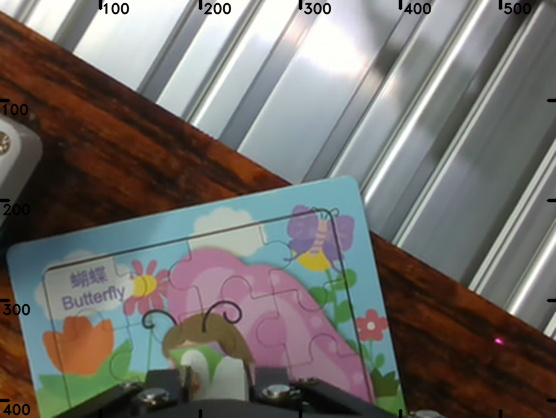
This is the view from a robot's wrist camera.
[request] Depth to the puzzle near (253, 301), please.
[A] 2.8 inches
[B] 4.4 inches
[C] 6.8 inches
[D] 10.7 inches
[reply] [D] 10.7 inches
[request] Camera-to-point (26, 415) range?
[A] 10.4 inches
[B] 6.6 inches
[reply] [A] 10.4 inches
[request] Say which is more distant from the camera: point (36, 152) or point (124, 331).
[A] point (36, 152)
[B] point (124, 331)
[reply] [B] point (124, 331)
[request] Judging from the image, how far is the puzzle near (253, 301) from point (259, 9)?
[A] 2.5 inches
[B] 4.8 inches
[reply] [B] 4.8 inches
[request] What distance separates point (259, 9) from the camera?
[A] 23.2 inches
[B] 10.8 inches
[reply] [B] 10.8 inches
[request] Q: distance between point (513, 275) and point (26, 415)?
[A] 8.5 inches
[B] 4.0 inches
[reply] [A] 8.5 inches
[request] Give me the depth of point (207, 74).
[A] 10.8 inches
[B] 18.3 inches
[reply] [A] 10.8 inches
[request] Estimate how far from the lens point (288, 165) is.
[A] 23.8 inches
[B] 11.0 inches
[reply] [B] 11.0 inches
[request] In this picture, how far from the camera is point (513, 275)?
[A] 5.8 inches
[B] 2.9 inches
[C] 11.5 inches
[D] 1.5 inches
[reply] [C] 11.5 inches
